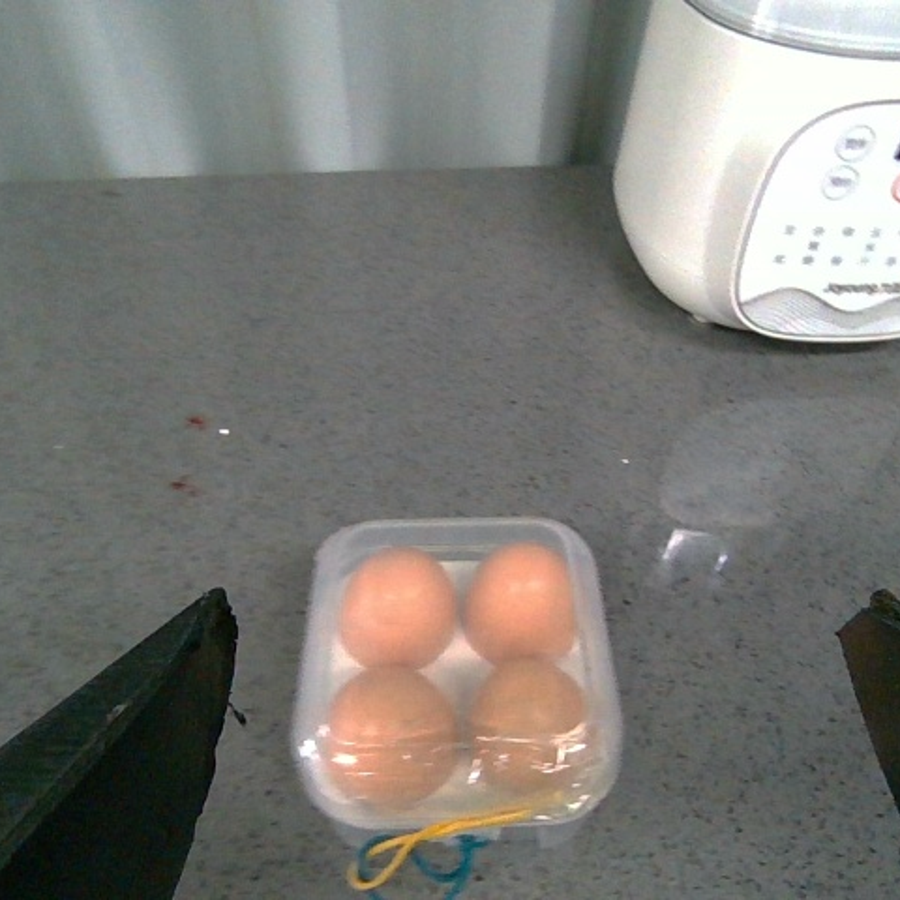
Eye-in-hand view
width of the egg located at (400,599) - 3.8 cm
